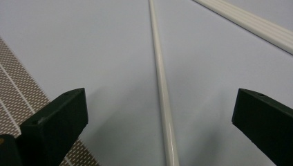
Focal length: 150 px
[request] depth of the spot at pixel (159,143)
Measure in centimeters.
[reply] 10.3 centimeters.
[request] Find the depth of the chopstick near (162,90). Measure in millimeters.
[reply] 123 millimeters.
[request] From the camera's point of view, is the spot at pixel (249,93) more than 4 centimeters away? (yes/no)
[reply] Yes.
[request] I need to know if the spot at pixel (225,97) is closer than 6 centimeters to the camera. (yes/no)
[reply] No.
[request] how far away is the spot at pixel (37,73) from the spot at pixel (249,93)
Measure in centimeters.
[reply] 15.5 centimeters.
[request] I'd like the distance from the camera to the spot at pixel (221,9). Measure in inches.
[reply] 6.8 inches.
